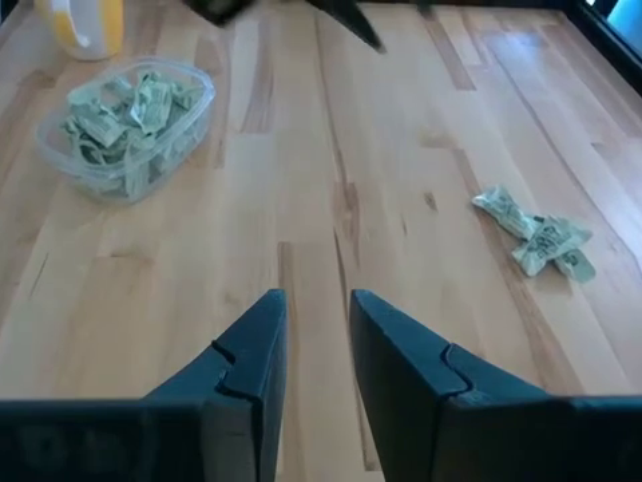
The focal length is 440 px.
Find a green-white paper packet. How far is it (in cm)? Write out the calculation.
Position in the image: (558, 238)
Edges: (519, 262), (573, 224)
Size in pixels = √((573 - 519)² + (262 - 224)²) = 66 px
Actual size ≈ 5.0 cm
Depth = focal length × actual size / size in pixels = 440 × 5.0 / 66 = 33.3 cm
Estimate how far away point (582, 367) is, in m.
0.274
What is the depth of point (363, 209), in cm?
35.1
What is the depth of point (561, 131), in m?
0.426
